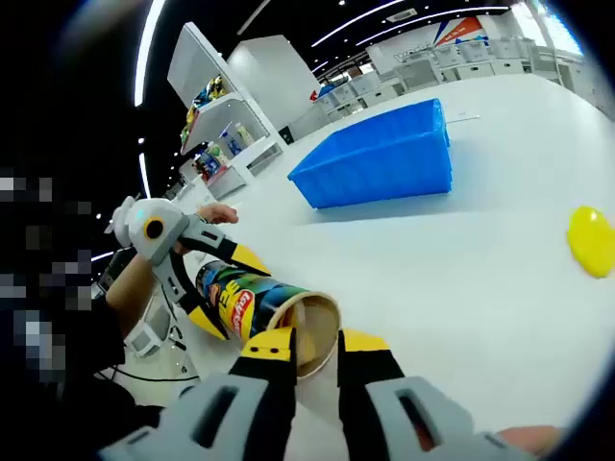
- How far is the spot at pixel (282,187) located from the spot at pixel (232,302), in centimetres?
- 45.9 centimetres
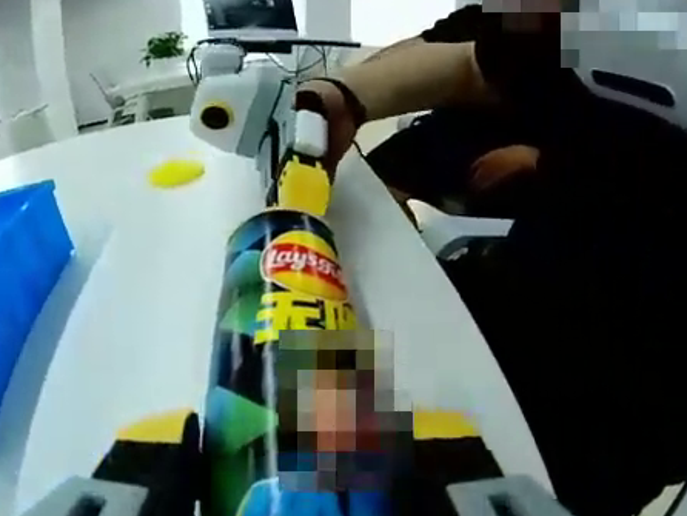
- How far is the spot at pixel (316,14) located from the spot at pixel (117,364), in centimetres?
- 504.2 centimetres
